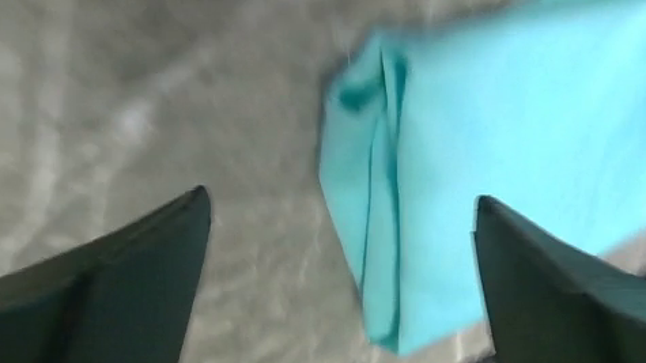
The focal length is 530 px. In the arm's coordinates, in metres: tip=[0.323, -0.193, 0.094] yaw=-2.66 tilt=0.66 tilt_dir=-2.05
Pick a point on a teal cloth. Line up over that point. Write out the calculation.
Teal cloth: pixel (550, 104)
Spot straight below the gripper: (234, 95)
Gap right in the picture ≈ 0.153 m
Gap up in the picture ≈ -0.028 m
Picture right, in the arm's axes = (cos(yaw), sin(yaw)) = (cos(-2.66), sin(-2.66)) = (-0.886, -0.463)
Picture up, in the arm's axes = (-sin(yaw), cos(yaw)) = (0.463, -0.886)
Move = gap right × picture right + gap up × picture up = 0.153 × (-0.886, -0.463) + (-0.028) × (0.463, -0.886) = (-0.149, -0.046) m
New position = tip + move = (0.323, -0.193) + (-0.149, -0.046) = (0.174, -0.239) m
Length of the move = √((-0.149)² + (-0.046)²) = 0.156 m
Lined up before the move (within 0.02 m)? 0.156 ≥ 0.02, so no
